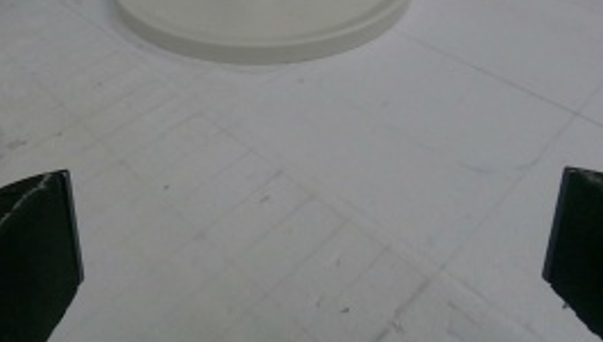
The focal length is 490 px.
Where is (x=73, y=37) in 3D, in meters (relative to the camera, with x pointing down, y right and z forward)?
(-0.083, -0.141, 0.293)

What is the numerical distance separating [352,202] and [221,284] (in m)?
0.066

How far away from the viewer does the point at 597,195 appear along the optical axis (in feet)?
0.265

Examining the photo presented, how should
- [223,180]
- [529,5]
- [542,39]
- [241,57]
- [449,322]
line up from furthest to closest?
[529,5] → [542,39] → [241,57] → [223,180] → [449,322]

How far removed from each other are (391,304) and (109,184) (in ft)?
0.424

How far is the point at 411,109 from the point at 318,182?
0.070 meters

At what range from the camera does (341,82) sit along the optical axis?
0.882ft

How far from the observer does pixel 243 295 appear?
0.182 meters

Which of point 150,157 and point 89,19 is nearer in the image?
point 150,157

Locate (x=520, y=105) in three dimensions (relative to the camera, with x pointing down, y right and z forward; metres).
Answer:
(-0.034, 0.110, 0.260)

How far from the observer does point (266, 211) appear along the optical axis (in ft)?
0.684

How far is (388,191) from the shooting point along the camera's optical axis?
8.60 inches

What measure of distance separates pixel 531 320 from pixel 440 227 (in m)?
0.046

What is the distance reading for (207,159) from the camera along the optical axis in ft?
0.746

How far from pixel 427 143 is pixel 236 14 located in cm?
13.9

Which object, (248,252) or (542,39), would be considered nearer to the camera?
(248,252)

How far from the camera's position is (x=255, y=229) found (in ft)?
0.662

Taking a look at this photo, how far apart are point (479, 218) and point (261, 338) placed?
103 mm

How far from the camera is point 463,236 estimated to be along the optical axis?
20.4 cm

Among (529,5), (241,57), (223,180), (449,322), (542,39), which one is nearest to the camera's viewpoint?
(449,322)

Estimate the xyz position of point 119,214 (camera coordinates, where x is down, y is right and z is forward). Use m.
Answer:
(0.018, -0.078, 0.204)

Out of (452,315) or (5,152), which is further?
(5,152)

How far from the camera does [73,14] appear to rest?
0.310 metres
